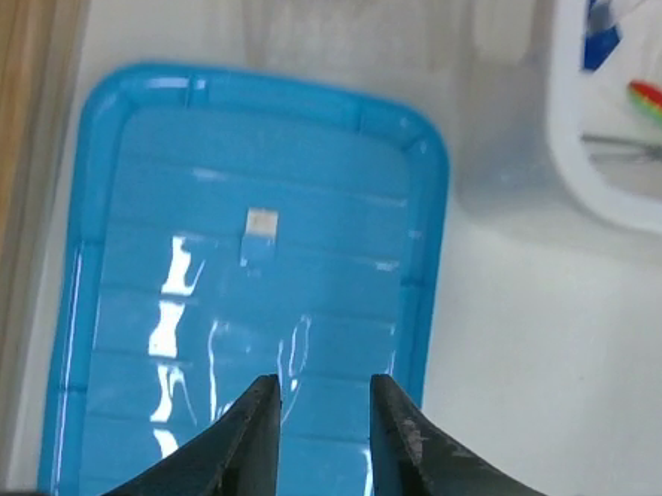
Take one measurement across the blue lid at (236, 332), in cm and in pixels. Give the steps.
Real size ≈ 23.7 cm
Endpoints: (60, 311), (426, 356)
Size in pixels = sqrt((426 - 60)^2 + (356 - 311)^2) = 369 px
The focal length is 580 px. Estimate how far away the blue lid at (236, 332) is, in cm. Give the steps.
Depth = focal length * real size / size in pixels = 580 * 23.7 / 369 = 37.3 cm
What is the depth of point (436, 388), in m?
0.407
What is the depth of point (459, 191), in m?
0.404
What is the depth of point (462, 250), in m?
0.407
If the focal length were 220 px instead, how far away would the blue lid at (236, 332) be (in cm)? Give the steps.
Depth = focal length * real size / size in pixels = 220 * 23.7 / 369 = 14.1 cm
